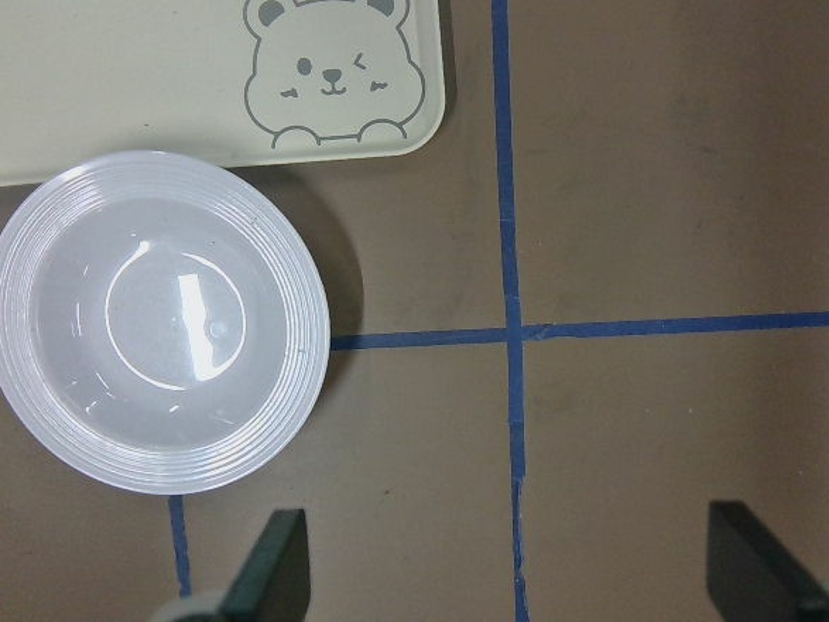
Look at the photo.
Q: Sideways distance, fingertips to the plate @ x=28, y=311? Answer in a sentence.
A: For the fingers to line up with the plate @ x=28, y=311, the hand should shift 28.6 cm to the left.
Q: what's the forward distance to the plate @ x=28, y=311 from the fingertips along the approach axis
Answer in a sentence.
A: Only counting the approach direction, the plate @ x=28, y=311 is forward of the fingertip plane by 26.2 cm.
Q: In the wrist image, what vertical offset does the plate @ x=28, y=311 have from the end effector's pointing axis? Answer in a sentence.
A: From the hand camera's perspective, the plate @ x=28, y=311 is offset from the gripper centerline by 1.0 cm up.
